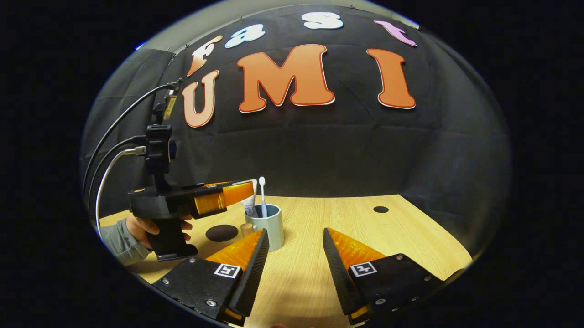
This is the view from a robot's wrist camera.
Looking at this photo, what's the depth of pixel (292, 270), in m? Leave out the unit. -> 0.181
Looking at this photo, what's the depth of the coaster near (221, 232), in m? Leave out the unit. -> 0.292
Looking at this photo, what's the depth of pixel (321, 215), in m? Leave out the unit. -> 0.389
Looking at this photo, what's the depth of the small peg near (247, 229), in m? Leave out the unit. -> 0.195
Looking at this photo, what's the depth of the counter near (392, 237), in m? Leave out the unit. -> 0.225
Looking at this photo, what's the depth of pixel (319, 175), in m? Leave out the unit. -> 0.504
